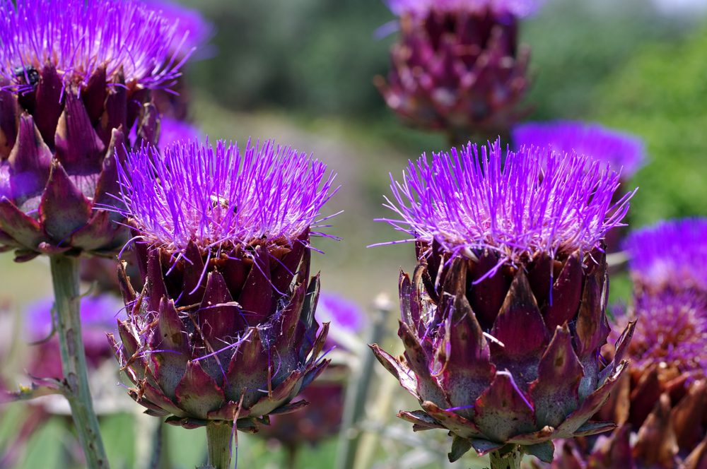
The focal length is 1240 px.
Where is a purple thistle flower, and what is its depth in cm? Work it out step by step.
Location: (507, 297)
Edge pixels: (498, 144), (507, 449)
Span in the image = √((507 − 498)² + (449 − 144)²) = 305 px
Real span ≈ 11.3 cm
Depth = focal length × real span / span in the image = 1240 × 11.3 / 305 = 45.9 cm
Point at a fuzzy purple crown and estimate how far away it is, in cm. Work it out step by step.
Location: (507, 200)
Edge pixels: (386, 198), (628, 203)
Span in the image = √((628 − 386)² + (203 − 198)²) = 242 px
Real span ≈ 9.0 cm
Depth = focal length × real span / span in the image = 1240 × 9.0 / 242 = 46.1 cm
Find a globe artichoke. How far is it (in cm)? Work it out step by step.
Location: (220, 281)
Edge pixels: (216, 421), (225, 143)
Span in the image = √((225 − 216)² + (421 − 143)²) = 278 px
Real span ≈ 10.6 cm
Depth = focal length × real span / span in the image = 1240 × 10.6 / 278 = 47.3 cm
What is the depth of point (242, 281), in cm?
47.5
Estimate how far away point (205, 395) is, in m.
0.46
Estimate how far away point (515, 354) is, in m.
0.45
